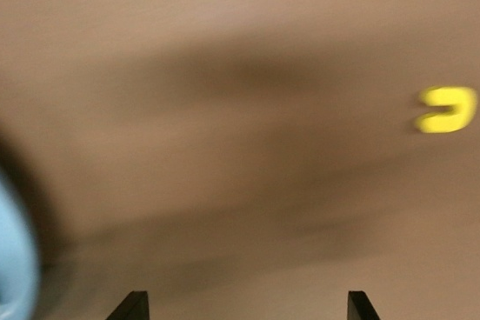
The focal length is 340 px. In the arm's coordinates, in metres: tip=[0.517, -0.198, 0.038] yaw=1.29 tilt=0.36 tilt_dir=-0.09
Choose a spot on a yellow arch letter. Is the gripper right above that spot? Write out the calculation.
Yellow arch letter: pixel (460, 99)
Spot straight below the gripper: (248, 242)
Gap right in the picture ≈ 0.113 m
Gap up in the picture ≈ 0.085 m
Picture right, in the arm's axes = (cos(yaw), sin(yaw)) = (cos(1.29), sin(1.29)) = (0.277, 0.961)
Picture up, in the arm's axes = (-sin(yaw), cos(yaw)) = (-0.961, 0.277)
Move = gap right × picture right + gap up × picture up = 0.113 × (0.277, 0.961) + 0.085 × (-0.961, 0.277) = (-0.050, 0.132) m
Goal = tip + move = (0.517, -0.198) + (-0.050, 0.132) = (0.467, -0.066) m
Length of the move = √((-0.050)² + 0.132²) = 0.141 m
Lined up (within 0.02 m)? 0.141 ≥ 0.02, so no
